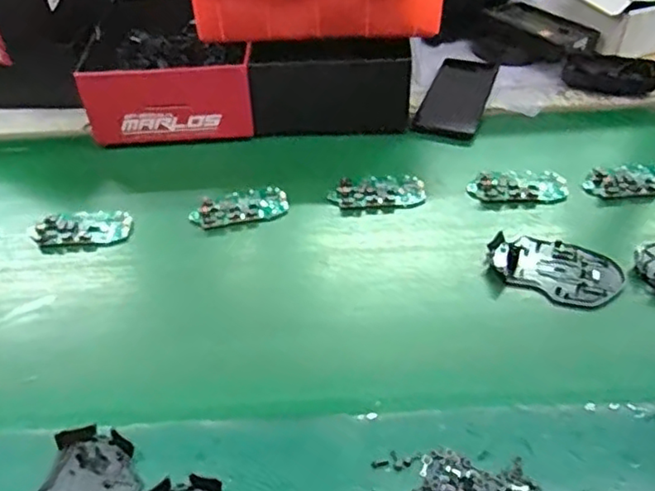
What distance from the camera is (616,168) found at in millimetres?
673

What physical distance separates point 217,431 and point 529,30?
679 mm

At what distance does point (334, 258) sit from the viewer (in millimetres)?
596

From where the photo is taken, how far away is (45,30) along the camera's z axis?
0.746 m

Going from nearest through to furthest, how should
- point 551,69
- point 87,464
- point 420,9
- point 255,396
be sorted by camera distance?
1. point 87,464
2. point 255,396
3. point 420,9
4. point 551,69

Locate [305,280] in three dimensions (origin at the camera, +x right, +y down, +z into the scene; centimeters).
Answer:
(-2.1, 3.3, 57.9)

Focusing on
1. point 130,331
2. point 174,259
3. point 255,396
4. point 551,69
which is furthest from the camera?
point 551,69

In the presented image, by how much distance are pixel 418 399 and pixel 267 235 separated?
0.755ft

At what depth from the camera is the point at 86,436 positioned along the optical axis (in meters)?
0.446

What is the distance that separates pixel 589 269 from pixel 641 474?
7.64 inches

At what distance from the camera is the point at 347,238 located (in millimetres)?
614

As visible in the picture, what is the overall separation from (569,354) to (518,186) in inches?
7.97

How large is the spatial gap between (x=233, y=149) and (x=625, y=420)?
1.601ft

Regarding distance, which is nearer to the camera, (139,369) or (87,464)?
(87,464)

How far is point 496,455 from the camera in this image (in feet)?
1.431

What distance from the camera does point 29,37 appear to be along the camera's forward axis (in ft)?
2.432

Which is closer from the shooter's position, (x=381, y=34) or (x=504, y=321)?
(x=504, y=321)

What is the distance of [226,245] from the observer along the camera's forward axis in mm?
609

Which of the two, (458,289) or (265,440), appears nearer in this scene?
(265,440)

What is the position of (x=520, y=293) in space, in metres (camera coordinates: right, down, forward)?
(0.173, 0.043, 0.560)

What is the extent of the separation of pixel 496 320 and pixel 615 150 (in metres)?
0.294

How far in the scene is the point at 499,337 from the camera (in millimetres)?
531

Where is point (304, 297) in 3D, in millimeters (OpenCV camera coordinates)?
(-21, 48, 566)
